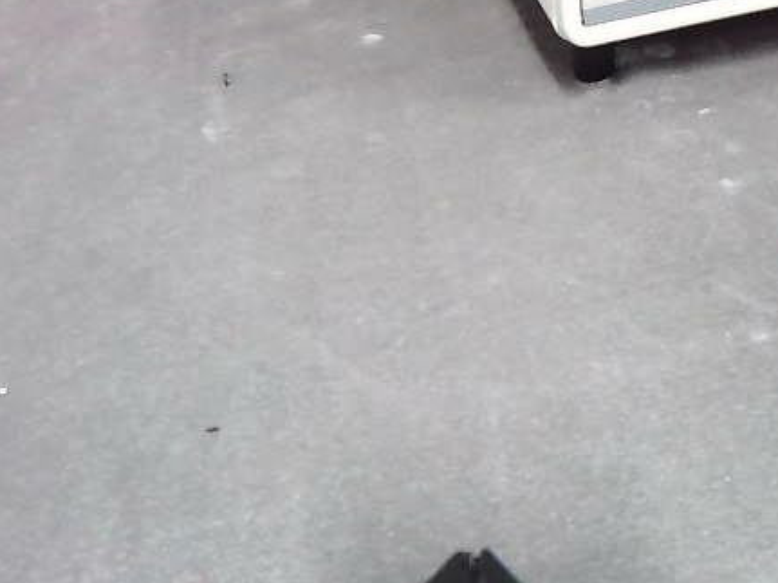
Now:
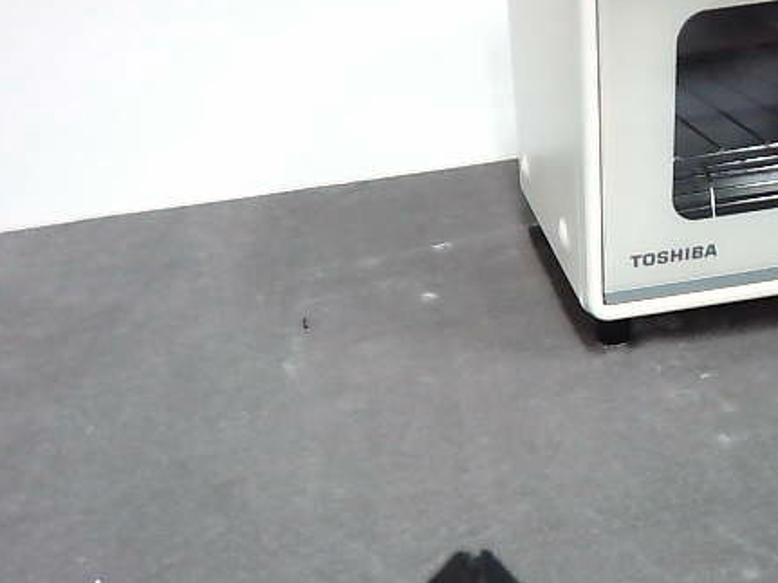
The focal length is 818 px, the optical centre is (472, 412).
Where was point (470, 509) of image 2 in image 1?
[431, 284]
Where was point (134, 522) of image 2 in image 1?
[40, 321]
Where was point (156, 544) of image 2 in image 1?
[67, 344]
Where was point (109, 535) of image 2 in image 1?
[12, 337]
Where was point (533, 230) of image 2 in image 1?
out of view
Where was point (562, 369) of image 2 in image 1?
[534, 115]
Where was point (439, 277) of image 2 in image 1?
[383, 14]
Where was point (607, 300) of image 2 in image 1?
[586, 19]
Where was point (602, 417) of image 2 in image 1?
[582, 169]
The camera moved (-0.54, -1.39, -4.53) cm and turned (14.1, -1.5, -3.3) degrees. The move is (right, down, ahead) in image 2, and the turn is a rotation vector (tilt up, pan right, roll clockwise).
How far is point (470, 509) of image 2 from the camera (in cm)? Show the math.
Match in image 1: (431, 284)
Lens distortion: small
Without the rotation = (431, 284) rotated by (-14.1, 1.5, 3.3) degrees = (454, 485)
Disparity in y = 485 - 509 = -24 px
Pixels from centre = 485 - 412 = 73 px
Depth = (focal length × move down - pixels from centre × move ahead) / disparity = (818 × (-1.39) - 73 × (-4.53)) / (-24) = (-1137.02 - (-330.69)) / (-24) = -806.33 / (-24) = 33.6 cm
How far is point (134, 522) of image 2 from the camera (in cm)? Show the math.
Match in image 1: (40, 321)
Lens distortion: small
Without the rotation = (40, 321) rotated by (-14.1, 1.5, 3.3) degrees = (67, 499)
Disparity in x = 67 - 134 = -67 px
Pixels from centre = 67 - 472 = -405 px
Depth = (focal length × move right - pixels from centre × move ahead) / disparity = (818 × (-0.54) - (-405) × (-4.53)) / (-67) = (-441.72 - 1834.65) / (-67) = -2276.37 / (-67) = 34.0 cm
